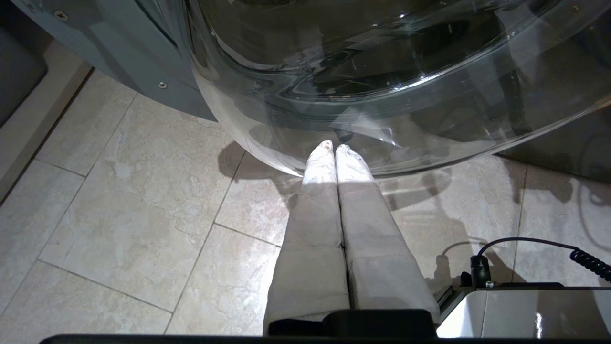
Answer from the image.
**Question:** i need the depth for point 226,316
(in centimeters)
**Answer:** 65.7 centimeters

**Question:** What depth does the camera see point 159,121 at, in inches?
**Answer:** 30.7 inches

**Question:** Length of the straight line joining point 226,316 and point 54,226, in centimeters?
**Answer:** 44.7 centimeters

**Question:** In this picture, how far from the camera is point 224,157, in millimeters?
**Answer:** 758 millimeters

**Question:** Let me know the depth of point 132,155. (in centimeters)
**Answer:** 75.4 centimeters

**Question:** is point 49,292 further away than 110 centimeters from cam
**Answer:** nope

